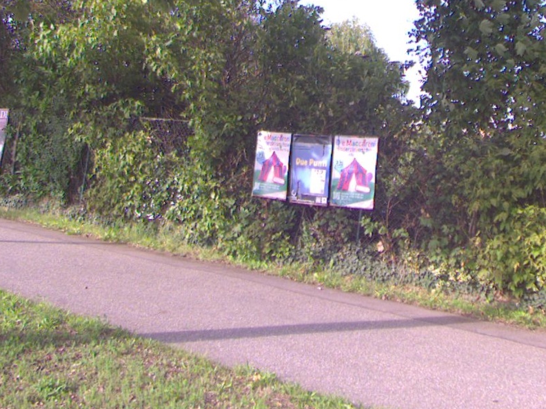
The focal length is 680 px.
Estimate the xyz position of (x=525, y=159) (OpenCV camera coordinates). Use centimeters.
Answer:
(285, -49, 745)

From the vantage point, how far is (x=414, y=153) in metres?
8.93

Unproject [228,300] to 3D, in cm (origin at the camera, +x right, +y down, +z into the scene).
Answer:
(-43, 92, 683)

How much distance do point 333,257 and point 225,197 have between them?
6.37ft

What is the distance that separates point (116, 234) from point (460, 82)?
5.51 m

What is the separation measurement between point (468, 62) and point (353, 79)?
5.45 ft

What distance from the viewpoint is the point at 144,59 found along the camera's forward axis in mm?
11429

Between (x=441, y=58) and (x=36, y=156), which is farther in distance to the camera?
(x=36, y=156)

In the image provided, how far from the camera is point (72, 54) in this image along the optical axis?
12603 millimetres

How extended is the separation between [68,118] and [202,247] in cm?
381

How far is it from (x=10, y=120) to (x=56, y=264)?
6131mm

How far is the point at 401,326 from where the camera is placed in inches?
251

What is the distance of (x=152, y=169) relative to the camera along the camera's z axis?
1040 centimetres

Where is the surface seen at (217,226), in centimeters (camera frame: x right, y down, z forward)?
(-78, 31, 983)

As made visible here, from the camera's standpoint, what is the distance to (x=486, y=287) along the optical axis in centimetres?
746

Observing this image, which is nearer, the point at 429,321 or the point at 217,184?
the point at 429,321

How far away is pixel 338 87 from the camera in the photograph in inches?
358

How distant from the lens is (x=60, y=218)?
11617 mm

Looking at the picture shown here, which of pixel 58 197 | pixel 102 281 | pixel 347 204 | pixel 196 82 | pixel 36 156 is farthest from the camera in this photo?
pixel 36 156

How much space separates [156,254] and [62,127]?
380cm

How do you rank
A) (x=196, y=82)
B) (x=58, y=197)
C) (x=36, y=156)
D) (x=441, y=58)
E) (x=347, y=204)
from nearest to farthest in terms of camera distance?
1. (x=441, y=58)
2. (x=347, y=204)
3. (x=196, y=82)
4. (x=58, y=197)
5. (x=36, y=156)

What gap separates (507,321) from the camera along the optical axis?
6819 mm
